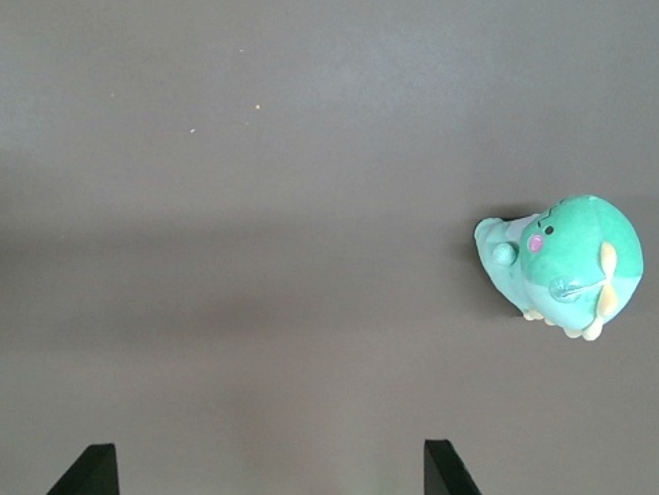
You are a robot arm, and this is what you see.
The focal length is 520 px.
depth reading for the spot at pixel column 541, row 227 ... 48.9 cm
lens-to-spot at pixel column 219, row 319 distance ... 64.4 cm
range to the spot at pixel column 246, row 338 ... 65.0 cm
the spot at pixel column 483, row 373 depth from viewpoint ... 66.8 cm
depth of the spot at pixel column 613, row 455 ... 69.9 cm
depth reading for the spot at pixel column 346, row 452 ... 68.9 cm
